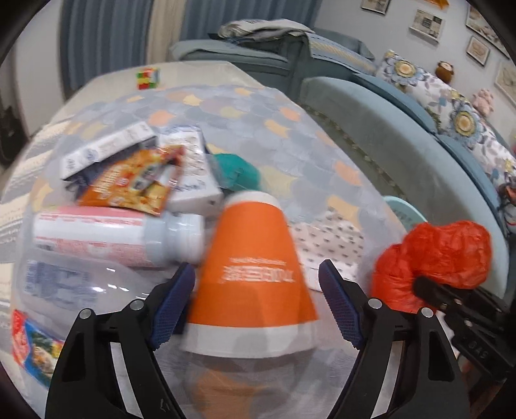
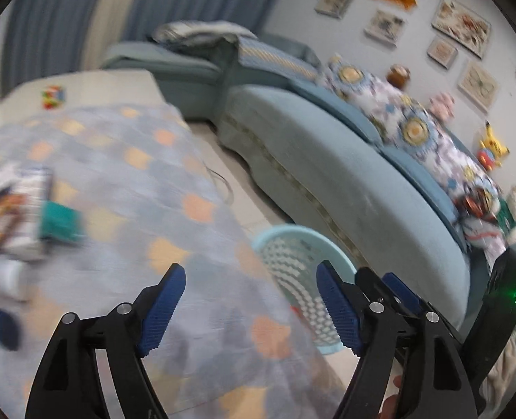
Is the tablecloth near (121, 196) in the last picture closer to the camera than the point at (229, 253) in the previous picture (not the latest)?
no
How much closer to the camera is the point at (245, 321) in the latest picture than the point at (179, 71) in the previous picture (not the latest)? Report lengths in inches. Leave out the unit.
14.1
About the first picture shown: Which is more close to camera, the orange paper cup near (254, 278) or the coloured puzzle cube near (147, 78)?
orange paper cup
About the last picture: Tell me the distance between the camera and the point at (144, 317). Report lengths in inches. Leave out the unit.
2.6
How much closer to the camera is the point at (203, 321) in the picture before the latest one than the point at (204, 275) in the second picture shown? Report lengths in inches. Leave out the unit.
5.2
